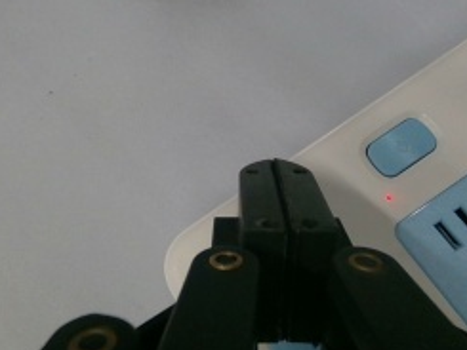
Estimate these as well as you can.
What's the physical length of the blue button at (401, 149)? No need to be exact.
0.02 m.
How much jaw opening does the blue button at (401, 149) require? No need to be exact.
0.01 m.
